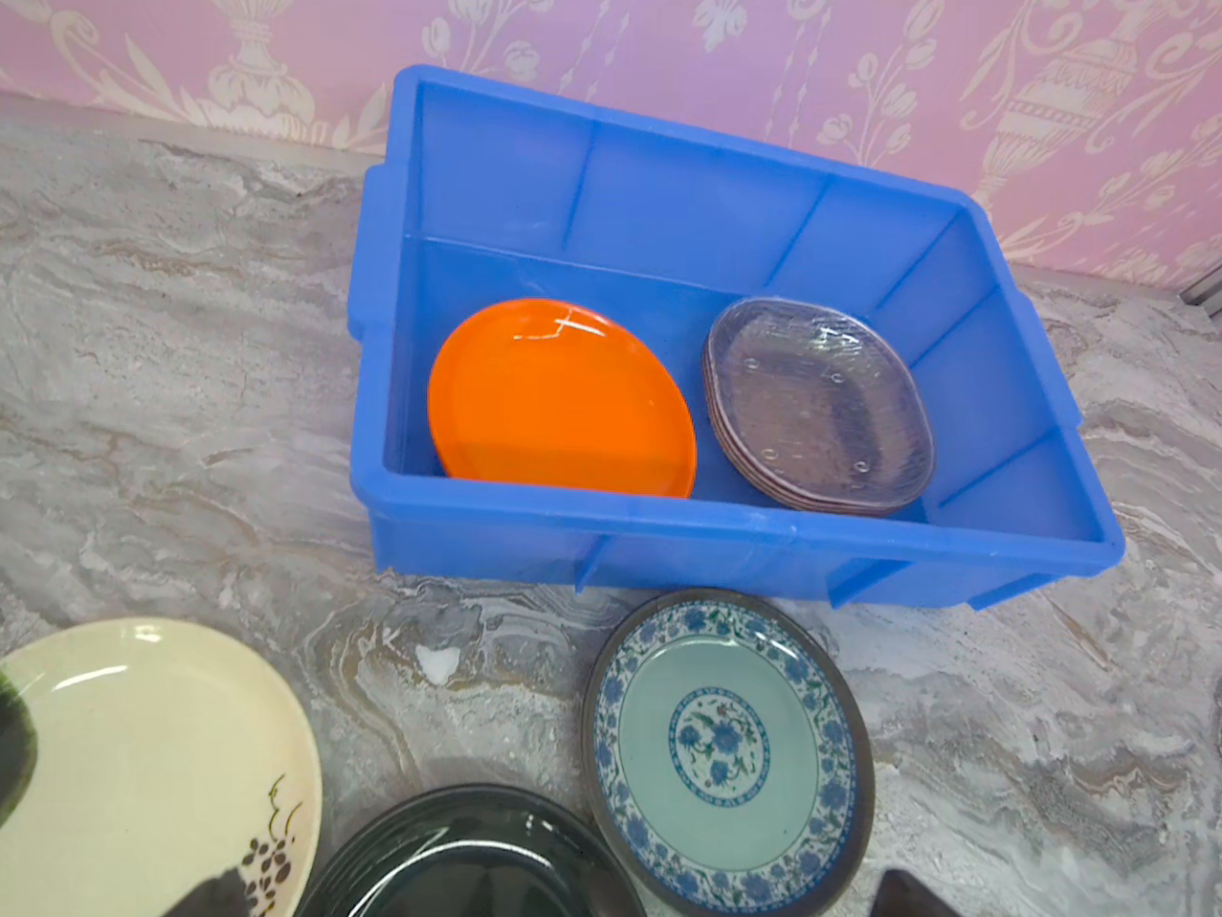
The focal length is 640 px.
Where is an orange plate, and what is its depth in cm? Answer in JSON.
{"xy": [555, 399], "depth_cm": 36.2}
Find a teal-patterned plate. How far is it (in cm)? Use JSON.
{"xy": [727, 750], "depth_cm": 32.3}
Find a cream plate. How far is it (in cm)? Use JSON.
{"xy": [114, 767], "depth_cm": 25.7}
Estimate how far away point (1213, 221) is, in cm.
58.3
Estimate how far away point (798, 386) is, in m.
0.414
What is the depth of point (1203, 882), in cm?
35.9
